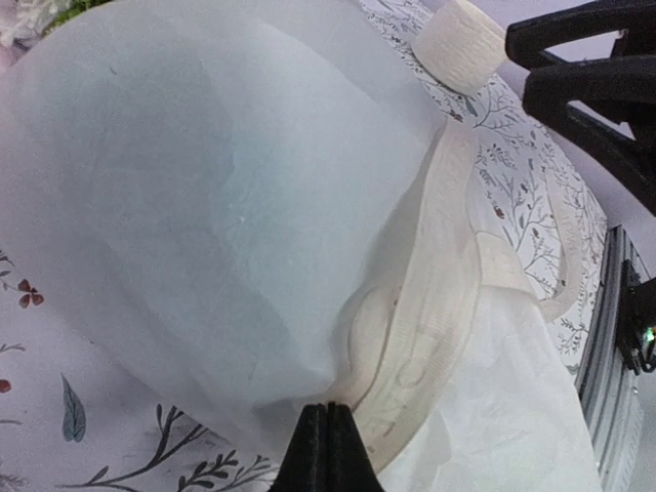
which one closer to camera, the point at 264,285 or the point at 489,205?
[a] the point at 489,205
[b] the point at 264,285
b

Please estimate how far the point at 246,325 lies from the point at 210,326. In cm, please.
0.9cm

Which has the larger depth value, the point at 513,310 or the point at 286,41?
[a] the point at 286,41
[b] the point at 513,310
b

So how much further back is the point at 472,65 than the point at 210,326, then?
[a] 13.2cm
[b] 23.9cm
b

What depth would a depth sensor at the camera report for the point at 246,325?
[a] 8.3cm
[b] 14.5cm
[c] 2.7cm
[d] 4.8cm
a

